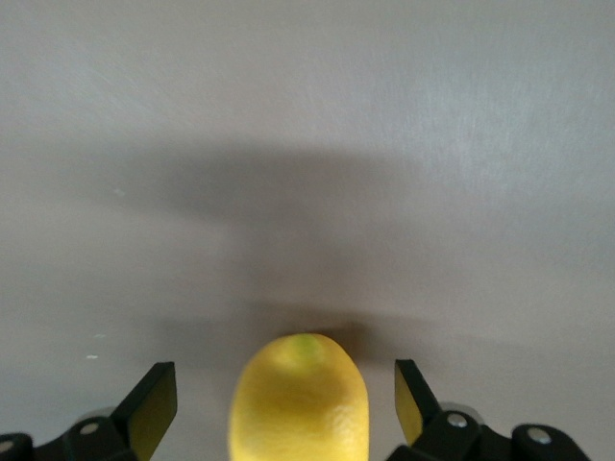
1. Find the distance between the lemon near [299, 403] and the camera. Measure in millimetres. No need to be exact. Return JSON.
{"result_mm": 141}
2. Can you tell me which is farther away, the spot at pixel [477, 423] or the spot at pixel [235, 323]? Return JSON.
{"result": "spot at pixel [235, 323]"}
3. Please report the distance between the lens and the spot at pixel [454, 446]. Measure in millimetres. No need to be exact. Return JSON.
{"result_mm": 93}
4. How far back from the lens is the spot at pixel [253, 347]? Measure in millimetres. No need to be exact. Return JSON.
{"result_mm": 196}
5. Depth to the spot at pixel [310, 263], please. Measure in millimetres. No need to be exact. Return JSON.
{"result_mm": 181}
6. Depth reading at the spot at pixel [245, 321]? Measure in millimetres. No need to be exact. Return JSON.
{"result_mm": 193}
7. What depth would a depth sensor at the camera report for the spot at pixel [453, 286]? Measure in millimetres. No need to be exact. Return JSON.
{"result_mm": 174}
